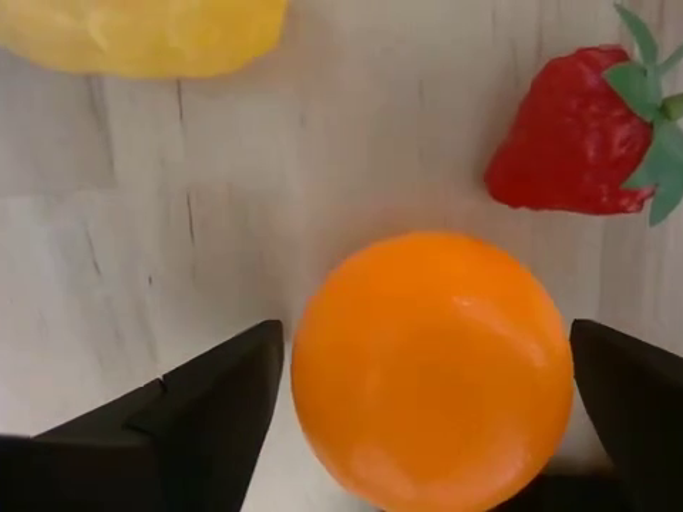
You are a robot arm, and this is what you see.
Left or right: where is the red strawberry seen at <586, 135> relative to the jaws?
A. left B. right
B
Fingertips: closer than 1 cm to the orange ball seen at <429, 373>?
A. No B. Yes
A
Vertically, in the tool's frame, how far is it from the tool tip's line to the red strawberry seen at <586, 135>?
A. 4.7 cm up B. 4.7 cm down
A
